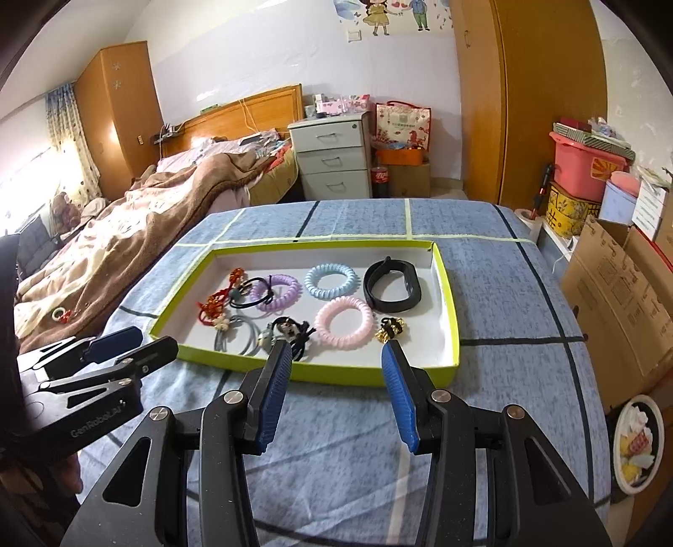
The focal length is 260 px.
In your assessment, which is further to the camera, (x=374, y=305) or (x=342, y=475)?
(x=374, y=305)

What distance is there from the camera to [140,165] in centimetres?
161.8

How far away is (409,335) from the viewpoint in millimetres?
211

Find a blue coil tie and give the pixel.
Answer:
(330, 280)

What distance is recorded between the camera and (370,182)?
139.8 centimetres

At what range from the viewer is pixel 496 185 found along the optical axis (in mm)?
862

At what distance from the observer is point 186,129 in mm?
1654

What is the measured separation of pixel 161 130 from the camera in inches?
64.38

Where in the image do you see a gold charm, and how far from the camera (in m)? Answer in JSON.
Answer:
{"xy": [388, 328], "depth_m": 0.208}

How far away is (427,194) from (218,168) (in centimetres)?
125.6

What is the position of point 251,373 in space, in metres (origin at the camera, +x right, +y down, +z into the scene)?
(-0.032, 0.035, 0.094)

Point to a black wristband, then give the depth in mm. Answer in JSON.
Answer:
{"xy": [390, 290], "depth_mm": 255}

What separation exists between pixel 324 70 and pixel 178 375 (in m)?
1.864

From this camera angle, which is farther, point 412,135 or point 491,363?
point 412,135

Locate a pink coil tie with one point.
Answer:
(344, 322)

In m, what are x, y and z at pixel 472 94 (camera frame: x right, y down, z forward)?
(0.711, -0.970, 0.921)

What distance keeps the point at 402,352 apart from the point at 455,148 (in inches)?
71.45

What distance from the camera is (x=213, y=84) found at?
144.9cm

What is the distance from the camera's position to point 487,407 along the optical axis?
0.486 feet

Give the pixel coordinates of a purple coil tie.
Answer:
(276, 292)

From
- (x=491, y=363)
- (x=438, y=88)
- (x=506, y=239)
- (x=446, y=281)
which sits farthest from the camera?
(x=438, y=88)

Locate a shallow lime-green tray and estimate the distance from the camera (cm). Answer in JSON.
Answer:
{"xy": [332, 374], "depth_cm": 17.4}

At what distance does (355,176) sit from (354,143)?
0.639ft
